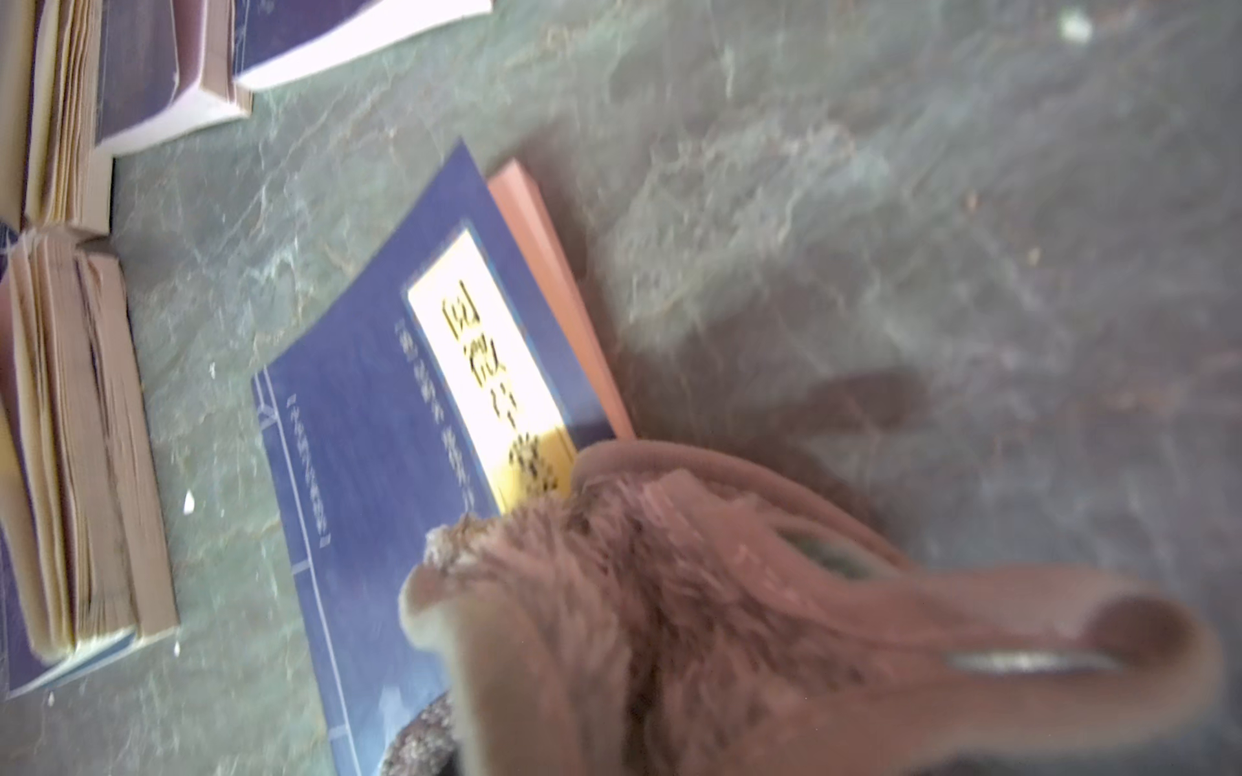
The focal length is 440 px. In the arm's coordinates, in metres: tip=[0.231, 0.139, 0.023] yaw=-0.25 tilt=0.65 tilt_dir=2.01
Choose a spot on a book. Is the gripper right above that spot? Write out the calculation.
Book: at (376, 431)
Spot straight below the gripper: (647, 596)
Gap right in the picture ≈ -0.089 m
Gap up in the picture ≈ 0.036 m
Picture right, in the arm's axes = (cos(yaw), sin(yaw)) = (cos(-0.25), sin(-0.25)) = (0.969, -0.247)
Picture up, in the arm's axes = (-sin(yaw), cos(yaw)) = (0.247, 0.969)
Move = gap right × picture right + gap up × picture up = -0.089 × (0.969, -0.247) + 0.036 × (0.247, 0.969) = (-0.077, 0.057) m
New position = tip + move = (0.231, 0.139) + (-0.077, 0.057) = (0.154, 0.196) m
Length of the move = √((-0.077)² + 0.057²) = 0.096 m
Lined up (within 0.02 m)? 0.096 ≥ 0.02, so no
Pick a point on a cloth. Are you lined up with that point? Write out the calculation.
Cloth: at (671, 606)
Spot straight below the gripper: (647, 596)
Gap right in the picture ≈ 0.018 m
Gap up in the picture ≈ 0.017 m, after correcting for the viewing angle (in raw pixels, the point is below the landing spot)
Picture right, in the arm's axes = (cos(yaw), sin(yaw)) = (cos(-0.25), sin(-0.25)) = (0.969, -0.247)
Picture up, in the arm's axes = (-sin(yaw), cos(yaw)) = (0.247, 0.969)
Move = gap right × picture right + gap up × picture up = 0.018 × (0.969, -0.247) + 0.017 × (0.247, 0.969) = (0.022, 0.012) m
New position = tip + move = (0.231, 0.139) + (0.022, 0.012) = (0.253, 0.151) m
Length of the move = √(0.022² + 0.012²) = 0.025 m
Lined up (within 0.02 m)? 0.025 ≥ 0.02, so no
